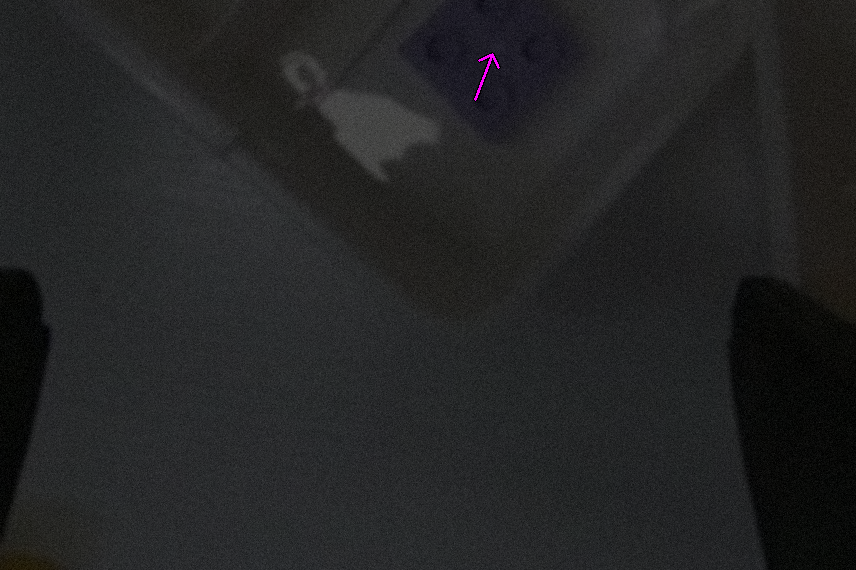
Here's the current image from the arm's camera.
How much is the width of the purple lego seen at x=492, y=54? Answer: 3 centimetres
